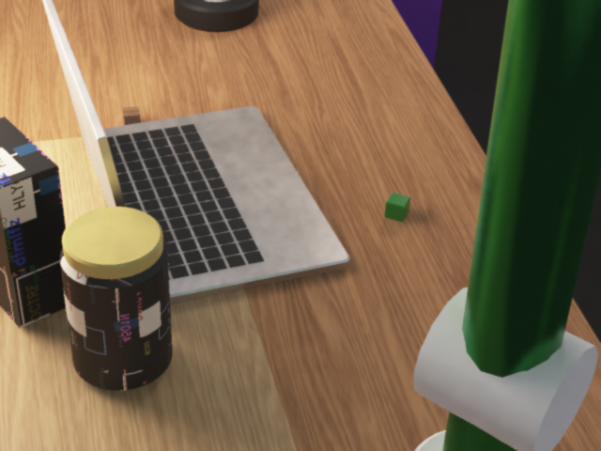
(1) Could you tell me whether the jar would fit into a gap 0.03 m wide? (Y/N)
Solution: N
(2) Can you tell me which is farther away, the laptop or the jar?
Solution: the laptop
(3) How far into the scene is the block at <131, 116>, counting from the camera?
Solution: 1.256 m
